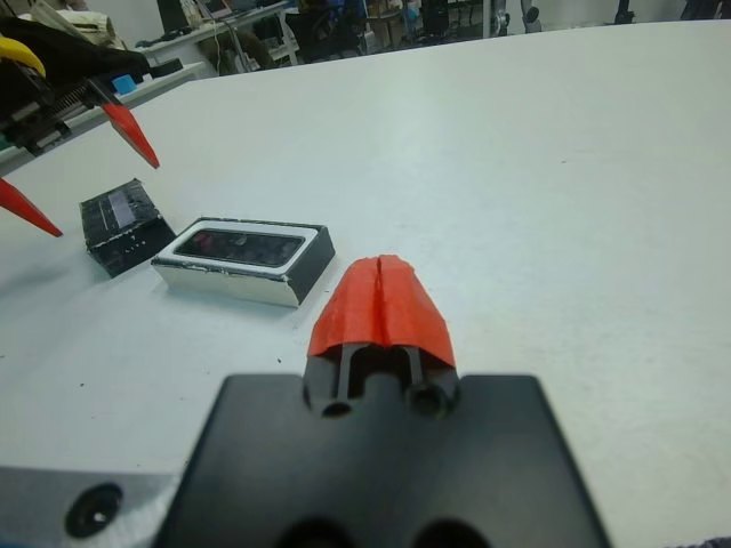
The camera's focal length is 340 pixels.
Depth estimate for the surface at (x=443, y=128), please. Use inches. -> It's 12.2 in away.
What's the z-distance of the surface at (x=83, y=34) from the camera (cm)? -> Looks like 98.7 cm.
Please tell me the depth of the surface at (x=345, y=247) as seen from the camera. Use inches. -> Around 8.5 in.
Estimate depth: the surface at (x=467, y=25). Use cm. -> About 250.0 cm from the camera.
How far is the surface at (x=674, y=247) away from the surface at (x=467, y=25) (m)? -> 3.110 m or so.
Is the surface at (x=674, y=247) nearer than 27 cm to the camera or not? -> Yes.
